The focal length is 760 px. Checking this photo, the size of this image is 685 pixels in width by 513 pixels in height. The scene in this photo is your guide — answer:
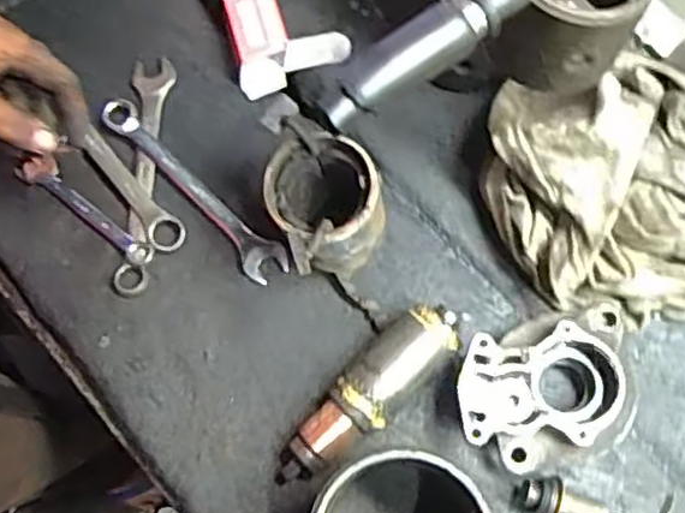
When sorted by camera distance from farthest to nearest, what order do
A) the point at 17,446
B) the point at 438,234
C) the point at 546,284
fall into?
the point at 17,446
the point at 438,234
the point at 546,284

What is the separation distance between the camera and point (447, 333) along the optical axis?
21.07 inches

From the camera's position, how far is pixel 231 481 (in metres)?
0.56

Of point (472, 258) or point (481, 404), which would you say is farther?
point (472, 258)

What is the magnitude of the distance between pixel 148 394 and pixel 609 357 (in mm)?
340

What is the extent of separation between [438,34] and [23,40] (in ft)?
0.89

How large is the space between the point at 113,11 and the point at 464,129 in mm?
326

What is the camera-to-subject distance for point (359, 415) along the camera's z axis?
531 mm

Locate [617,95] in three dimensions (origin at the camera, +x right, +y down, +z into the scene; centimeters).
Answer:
(18.2, -10.7, 49.6)

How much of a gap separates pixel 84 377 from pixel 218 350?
0.11 metres

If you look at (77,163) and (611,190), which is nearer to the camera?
(611,190)

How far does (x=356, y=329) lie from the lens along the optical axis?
0.59m

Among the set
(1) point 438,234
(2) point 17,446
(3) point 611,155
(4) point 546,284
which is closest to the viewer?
(3) point 611,155

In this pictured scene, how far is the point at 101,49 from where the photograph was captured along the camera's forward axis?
676mm

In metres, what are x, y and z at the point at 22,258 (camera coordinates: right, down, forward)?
(-0.256, 0.002, 0.618)

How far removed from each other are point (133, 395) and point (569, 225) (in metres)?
0.35

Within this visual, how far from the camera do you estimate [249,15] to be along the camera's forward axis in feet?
2.04

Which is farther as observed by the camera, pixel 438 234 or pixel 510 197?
pixel 438 234

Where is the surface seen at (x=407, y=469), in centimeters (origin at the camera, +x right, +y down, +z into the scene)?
(4.8, 15.6, 55.3)

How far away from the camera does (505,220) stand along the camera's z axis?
0.56 m

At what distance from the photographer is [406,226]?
0.61 meters

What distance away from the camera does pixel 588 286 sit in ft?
1.84

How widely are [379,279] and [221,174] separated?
164mm
